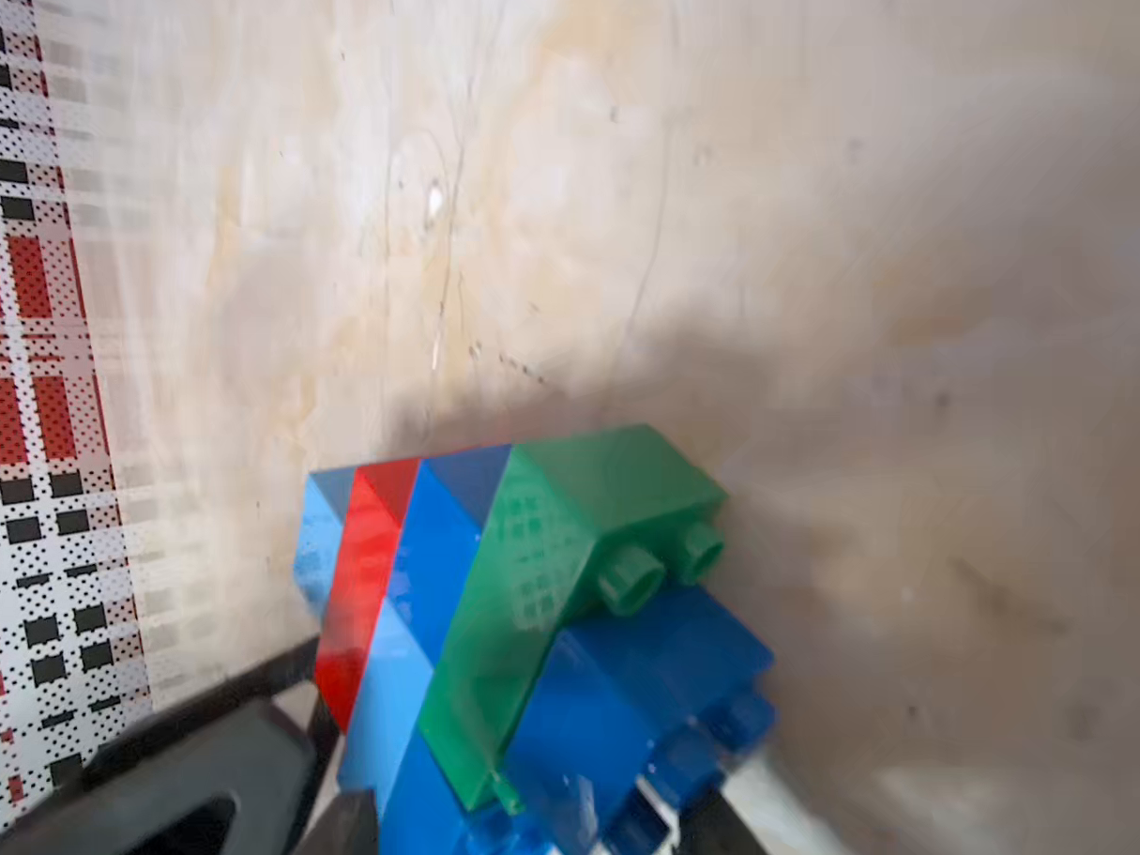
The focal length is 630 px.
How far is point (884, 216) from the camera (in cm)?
8.1
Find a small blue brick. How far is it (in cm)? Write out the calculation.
Pixel: (326, 486)
Edges: (306, 598), (331, 470)
Size in the image = √((331 - 306)² + (598 - 470)²) = 130 px
True size ≈ 3.2 cm
Distance from the camera = focal length · true size / size in the image = 630 · 3.2 / 130 = 15.5 cm
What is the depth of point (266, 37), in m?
0.210
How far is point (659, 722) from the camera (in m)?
0.082
